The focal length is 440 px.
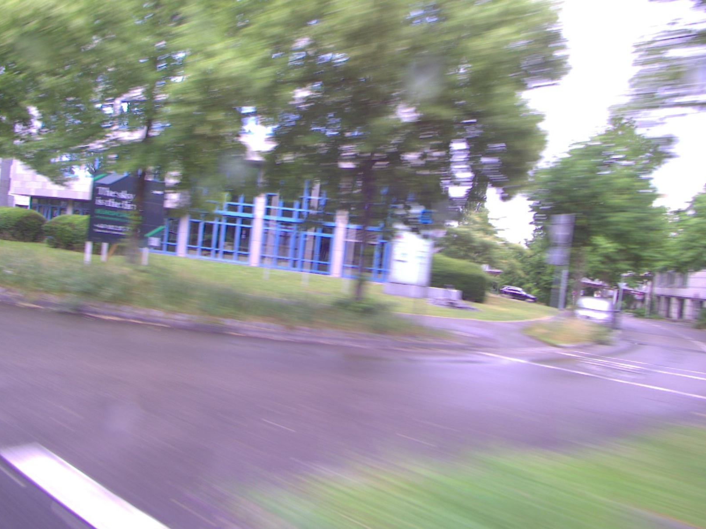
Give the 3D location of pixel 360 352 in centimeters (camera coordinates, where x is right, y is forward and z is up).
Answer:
(16, 874, -172)

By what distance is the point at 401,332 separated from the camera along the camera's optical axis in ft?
34.2

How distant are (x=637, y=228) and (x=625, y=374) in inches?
287

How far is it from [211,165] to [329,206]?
3.68m

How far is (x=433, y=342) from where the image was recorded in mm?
10372

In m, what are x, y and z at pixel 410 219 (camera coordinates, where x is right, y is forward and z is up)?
(1.70, 12.94, 1.30)

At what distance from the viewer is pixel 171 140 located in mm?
9728

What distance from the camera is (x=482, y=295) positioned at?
77.8 ft

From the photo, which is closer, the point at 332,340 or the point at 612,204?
the point at 332,340

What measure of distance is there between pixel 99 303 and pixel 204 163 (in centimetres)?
506

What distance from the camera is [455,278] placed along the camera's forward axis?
23687mm

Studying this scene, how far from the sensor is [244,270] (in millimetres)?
24359

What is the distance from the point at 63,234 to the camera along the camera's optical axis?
25190 millimetres

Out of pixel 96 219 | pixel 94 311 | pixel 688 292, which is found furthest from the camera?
pixel 688 292

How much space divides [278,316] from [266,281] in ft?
37.7

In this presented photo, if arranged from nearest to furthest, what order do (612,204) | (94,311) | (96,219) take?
1. (94,311)
2. (612,204)
3. (96,219)

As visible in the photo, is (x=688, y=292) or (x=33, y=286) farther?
(x=688, y=292)

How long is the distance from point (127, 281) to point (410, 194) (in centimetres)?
784

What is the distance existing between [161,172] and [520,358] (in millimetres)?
9903

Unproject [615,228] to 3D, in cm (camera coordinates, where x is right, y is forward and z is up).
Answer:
(904, 1469, 120)

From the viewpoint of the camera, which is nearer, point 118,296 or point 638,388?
point 638,388

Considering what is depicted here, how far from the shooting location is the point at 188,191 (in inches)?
440

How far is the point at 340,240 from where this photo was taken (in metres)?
28.6
